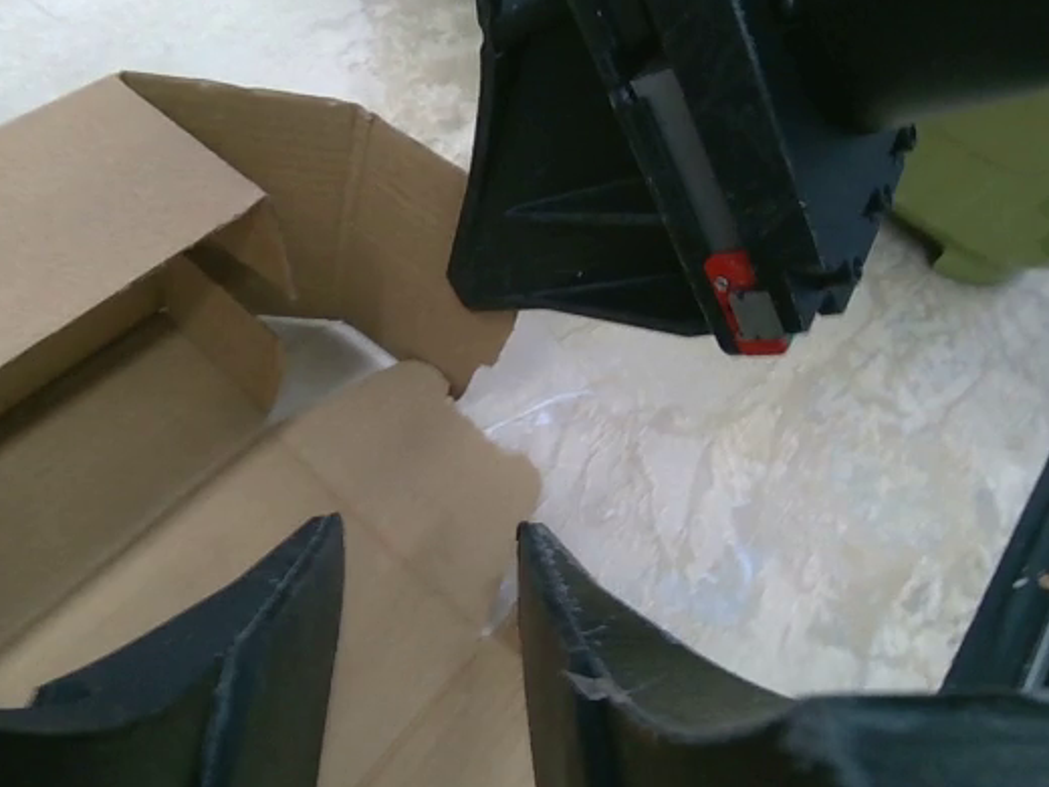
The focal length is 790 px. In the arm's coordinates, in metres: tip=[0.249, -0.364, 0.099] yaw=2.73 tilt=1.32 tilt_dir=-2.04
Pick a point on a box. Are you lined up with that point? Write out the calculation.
Box: pixel (53, 463)
Where the gripper would land, going straight down: (368, 628)
Error right in the image ≈ -0.091 m
Error up in the image ≈ 0.040 m
Image right, in the arm's axes = (cos(yaw), sin(yaw)) = (cos(2.73), sin(2.73)) = (-0.916, 0.400)
Image up, in the arm's axes = (-sin(yaw), cos(yaw)) = (-0.400, -0.916)
Move = error right × image right + error up × image up = -0.091 × (-0.916, 0.400) + 0.040 × (-0.400, -0.916) = (0.067, -0.073) m
Goal = tip + move = (0.249, -0.364) + (0.067, -0.073) = (0.316, -0.437) m
Distance to move = √(0.067² + (-0.073)²) = 0.099 m
Lined up (within 0.02 m)? 0.099 ≥ 0.02, so no
